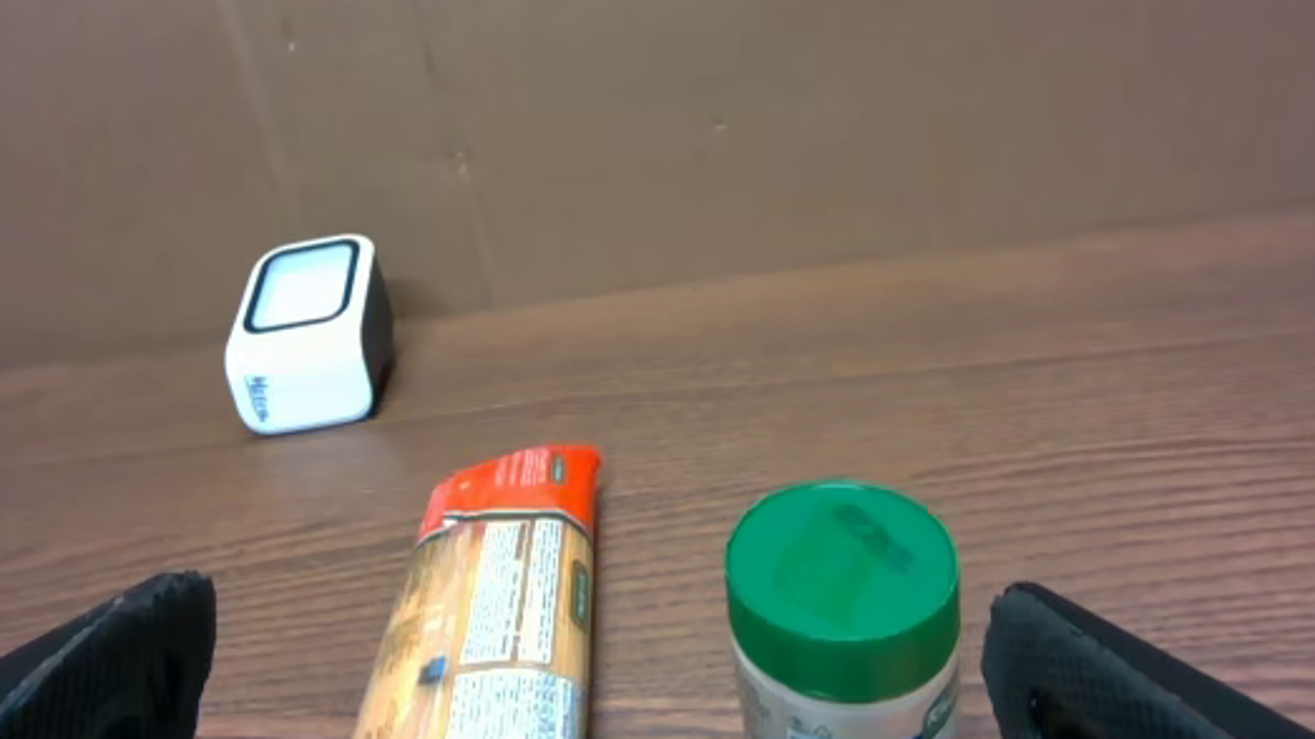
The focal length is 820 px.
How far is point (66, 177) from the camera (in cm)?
65.0
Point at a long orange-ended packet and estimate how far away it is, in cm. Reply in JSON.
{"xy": [481, 674], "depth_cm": 28.1}
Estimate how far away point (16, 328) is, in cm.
72.4
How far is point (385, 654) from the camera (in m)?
0.314
